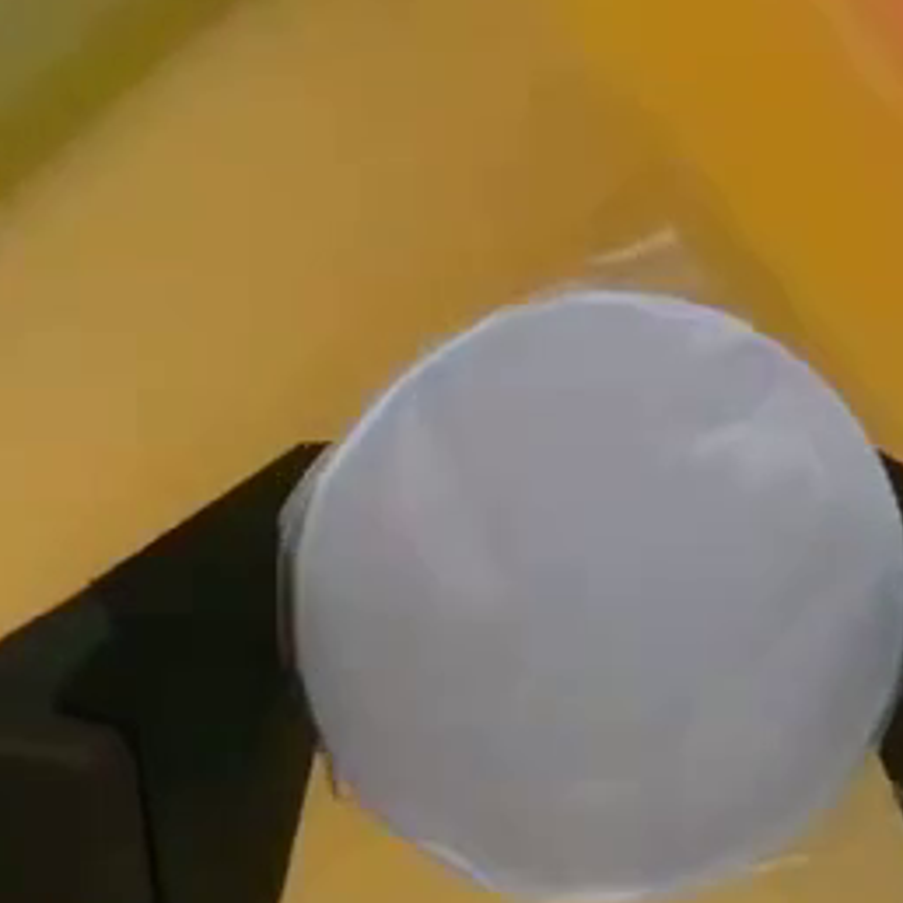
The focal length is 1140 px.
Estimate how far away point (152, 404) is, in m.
0.17
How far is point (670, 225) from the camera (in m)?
0.16
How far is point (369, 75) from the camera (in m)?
0.16
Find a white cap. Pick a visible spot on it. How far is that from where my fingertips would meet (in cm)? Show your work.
Where the fingertips would meet: at (586, 499), depth ≈ 11.0 cm
White cap: at (600, 547), depth ≈ 8.0 cm
Ahead = object depth − fingertip depth = 8.0 − 11.0 = -3.0 cm
Right of the fingertips ≈ -0.2 cm
Down from the fingertips ≈ -0.2 cm
Straight-line distance = √(ahead² + right² + down²) = √((-3.0)² + (-0.2)² + (-0.2)²) = 3.0 cm
